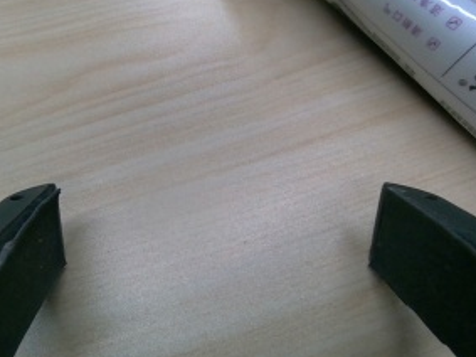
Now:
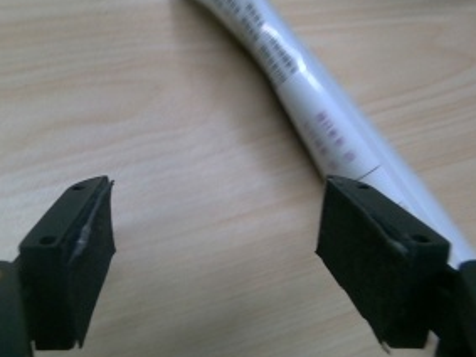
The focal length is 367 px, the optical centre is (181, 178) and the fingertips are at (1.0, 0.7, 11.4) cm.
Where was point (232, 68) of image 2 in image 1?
out of view
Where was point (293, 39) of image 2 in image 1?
out of view
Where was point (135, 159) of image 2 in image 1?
[179, 91]
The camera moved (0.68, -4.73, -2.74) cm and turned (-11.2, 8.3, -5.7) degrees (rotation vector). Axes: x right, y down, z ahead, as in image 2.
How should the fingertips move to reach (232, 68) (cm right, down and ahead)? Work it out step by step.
Same point in image 1: out of view, so can't triangulate
Depth by eye ≈ 16.3 cm
Right of the camera = (x − centre x) × depth / focal length = (232 − 181) × 16.3 / 367 = 2.3 cm
Down from the camera = (y − centre y) × depth / focal length = (68 − 178) × 16.3 / 367 = -4.9 cm
Offset = (right, down, depth) − fingertips = (2.3, -4.9, 16.3) − (1.0, 0.7, 11.4) = (1.3, -5.6, 4.9) cm
Between the fingers? no
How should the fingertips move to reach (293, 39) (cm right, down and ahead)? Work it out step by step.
Same point in image 1: out of view, so can't triangulate
Depth by eye ≈ 13.5 cm
Right of the camera = (x − centre x) × depth / focal length = (293 − 181) × 13.5 / 367 = 4.1 cm
Down from the camera = (y − centre y) × depth / focal length = (39 − 178) × 13.5 / 367 = -5.1 cm
Offset = (right, down, depth) − fingertips = (4.1, -5.1, 13.5) − (1.0, 0.7, 11.4) = (3.1, -5.8, 2.1) cm
Between the fingers? no
